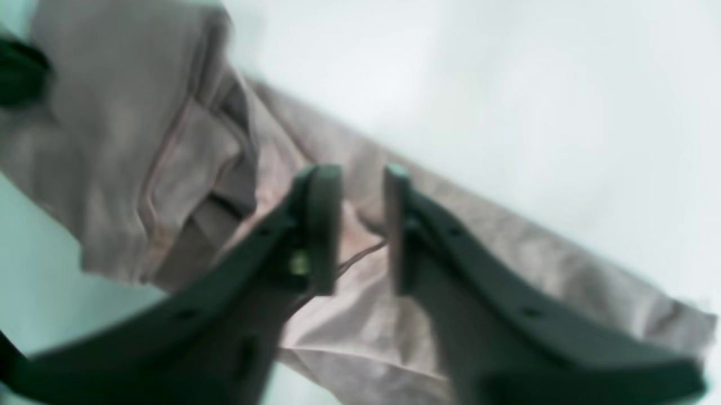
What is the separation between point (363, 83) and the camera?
22.7cm

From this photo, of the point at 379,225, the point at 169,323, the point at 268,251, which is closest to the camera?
the point at 169,323

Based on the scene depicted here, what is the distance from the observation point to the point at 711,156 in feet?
0.676

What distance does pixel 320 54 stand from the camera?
0.230 m

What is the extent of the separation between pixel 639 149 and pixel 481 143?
106mm

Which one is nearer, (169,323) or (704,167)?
(169,323)

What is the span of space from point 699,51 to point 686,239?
0.433 ft

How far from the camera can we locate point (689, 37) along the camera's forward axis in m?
0.211

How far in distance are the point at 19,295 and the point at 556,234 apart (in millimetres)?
405

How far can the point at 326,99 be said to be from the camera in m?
0.228

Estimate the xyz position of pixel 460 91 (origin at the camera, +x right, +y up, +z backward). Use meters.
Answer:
(0.071, 0.080, -0.221)

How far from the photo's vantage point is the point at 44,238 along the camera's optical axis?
23.5 centimetres

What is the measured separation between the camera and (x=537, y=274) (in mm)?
208

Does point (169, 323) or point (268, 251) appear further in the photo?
point (268, 251)

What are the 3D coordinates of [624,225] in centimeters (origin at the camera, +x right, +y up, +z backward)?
(17.9, -1.5, -20.8)

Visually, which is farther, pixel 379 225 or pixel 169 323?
pixel 379 225

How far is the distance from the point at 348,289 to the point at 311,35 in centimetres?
18.6

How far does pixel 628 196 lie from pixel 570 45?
0.369ft

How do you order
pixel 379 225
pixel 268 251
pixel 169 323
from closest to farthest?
pixel 169 323 < pixel 268 251 < pixel 379 225

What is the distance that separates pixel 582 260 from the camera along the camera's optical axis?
208 mm

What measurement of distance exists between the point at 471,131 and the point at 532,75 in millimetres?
58

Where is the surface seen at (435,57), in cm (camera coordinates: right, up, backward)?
(5.4, 10.6, -22.3)

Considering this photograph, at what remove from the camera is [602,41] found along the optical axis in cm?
21.5
